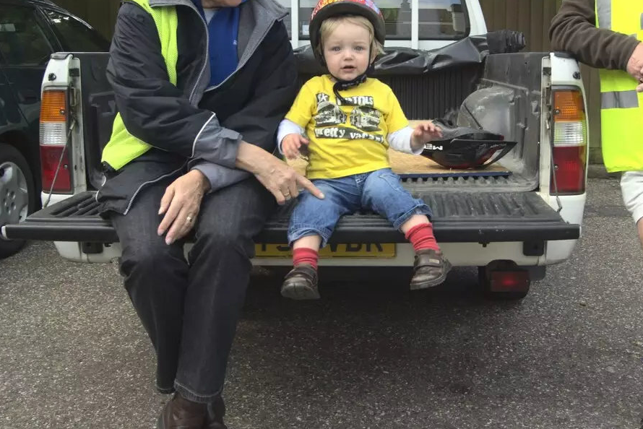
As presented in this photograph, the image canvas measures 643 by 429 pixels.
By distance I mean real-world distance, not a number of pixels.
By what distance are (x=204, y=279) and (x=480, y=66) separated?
2.74 meters

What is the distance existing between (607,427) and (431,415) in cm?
64

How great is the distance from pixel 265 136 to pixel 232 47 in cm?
33

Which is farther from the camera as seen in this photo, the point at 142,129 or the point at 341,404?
the point at 341,404

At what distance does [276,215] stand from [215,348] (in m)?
0.59

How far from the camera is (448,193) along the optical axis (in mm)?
3321

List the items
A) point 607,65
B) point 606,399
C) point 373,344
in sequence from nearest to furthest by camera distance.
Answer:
point 607,65, point 606,399, point 373,344

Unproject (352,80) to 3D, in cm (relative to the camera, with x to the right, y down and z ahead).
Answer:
(12, -51, 315)

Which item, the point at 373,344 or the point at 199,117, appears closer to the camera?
the point at 199,117

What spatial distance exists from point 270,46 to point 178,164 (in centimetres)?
54

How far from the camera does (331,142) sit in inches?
121

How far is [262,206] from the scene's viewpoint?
2753 mm

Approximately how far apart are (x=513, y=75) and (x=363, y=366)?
1.49m

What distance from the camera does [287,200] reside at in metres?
2.76

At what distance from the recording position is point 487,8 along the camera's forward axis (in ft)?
28.4

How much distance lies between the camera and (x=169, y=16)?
9.31 ft

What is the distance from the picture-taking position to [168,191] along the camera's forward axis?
260cm

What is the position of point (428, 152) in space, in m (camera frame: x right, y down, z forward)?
(0.51, -0.29, 3.93)

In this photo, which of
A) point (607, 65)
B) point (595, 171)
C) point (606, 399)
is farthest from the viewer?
point (595, 171)

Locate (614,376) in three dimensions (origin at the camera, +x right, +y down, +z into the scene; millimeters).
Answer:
(1225, 679, 3467)

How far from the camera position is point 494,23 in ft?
28.3

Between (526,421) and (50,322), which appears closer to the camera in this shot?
(526,421)

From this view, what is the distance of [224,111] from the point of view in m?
2.98
